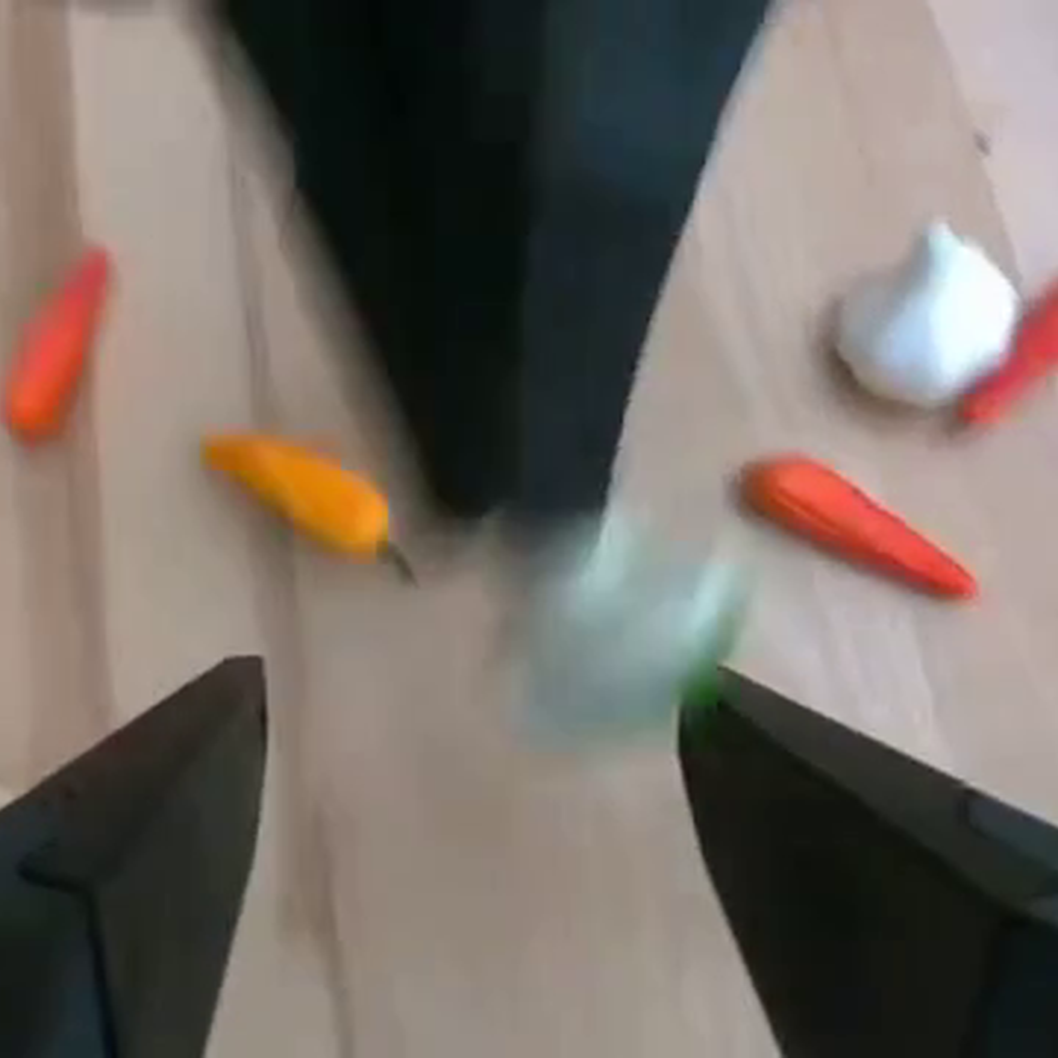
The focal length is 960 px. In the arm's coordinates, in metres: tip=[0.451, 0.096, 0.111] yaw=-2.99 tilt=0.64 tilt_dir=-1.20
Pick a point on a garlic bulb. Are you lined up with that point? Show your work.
Garlic bulb: pixel (927, 321)
Spot straight below the gripper: (511, 743)
Gap right in the image ≈ 0.092 m
Gap up in the image ≈ 0.088 m
Image right, in the arm's axes = (cos(yaw), sin(yaw)) = (cos(-2.99), sin(-2.99)) = (-0.989, -0.151)
Image up, in the arm's axes = (-sin(yaw), cos(yaw)) = (0.151, -0.989)
Move = gap right × image right + gap up × image up = 0.092 × (-0.989, -0.151) + 0.088 × (0.151, -0.989) = (-0.078, -0.101) m
Goal = tip + move = (0.451, 0.096) + (-0.078, -0.101) = (0.373, -0.005) m
Distance to move = √((-0.078)² + (-0.101)²) = 0.128 m
Lined up (within 0.02 m)? 0.128 ≥ 0.02, so no
